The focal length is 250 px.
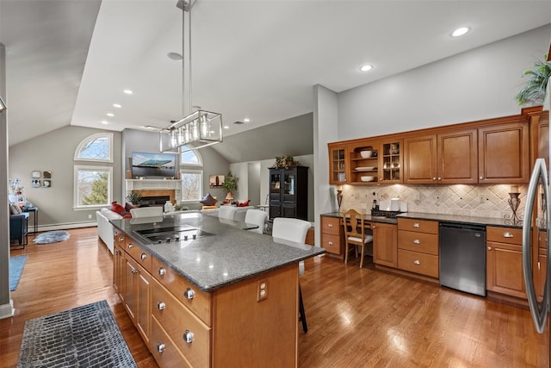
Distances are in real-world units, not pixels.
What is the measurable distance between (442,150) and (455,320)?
7.23ft

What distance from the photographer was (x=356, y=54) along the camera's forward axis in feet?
11.4

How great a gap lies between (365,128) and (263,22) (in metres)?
2.65

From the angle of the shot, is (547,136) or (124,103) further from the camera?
(124,103)

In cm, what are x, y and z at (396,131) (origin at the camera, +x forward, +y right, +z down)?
(420, 205, -89)

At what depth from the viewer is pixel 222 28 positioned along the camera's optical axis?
2873 millimetres

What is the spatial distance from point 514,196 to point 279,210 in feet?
18.3

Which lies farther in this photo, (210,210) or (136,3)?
(210,210)

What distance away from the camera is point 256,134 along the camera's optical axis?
26.8 feet

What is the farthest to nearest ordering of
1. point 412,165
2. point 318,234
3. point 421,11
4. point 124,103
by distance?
point 124,103 > point 318,234 > point 412,165 > point 421,11

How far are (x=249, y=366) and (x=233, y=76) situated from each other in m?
4.05

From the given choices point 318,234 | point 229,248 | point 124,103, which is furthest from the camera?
point 124,103

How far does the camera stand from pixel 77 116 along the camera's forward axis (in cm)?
657

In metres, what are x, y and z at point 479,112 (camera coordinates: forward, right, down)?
(3.40, 2.80, -0.98)

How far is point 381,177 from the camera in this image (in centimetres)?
415

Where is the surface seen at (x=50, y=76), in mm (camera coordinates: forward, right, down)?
(3736, -3390, -1620)

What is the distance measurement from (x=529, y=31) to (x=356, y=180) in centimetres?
287

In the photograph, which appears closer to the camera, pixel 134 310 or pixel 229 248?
pixel 229 248

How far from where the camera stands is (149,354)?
6.61ft

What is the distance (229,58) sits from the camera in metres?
3.58

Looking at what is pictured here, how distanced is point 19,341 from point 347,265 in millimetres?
3949

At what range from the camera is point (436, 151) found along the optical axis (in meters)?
3.59

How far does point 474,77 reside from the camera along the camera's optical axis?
3426 mm
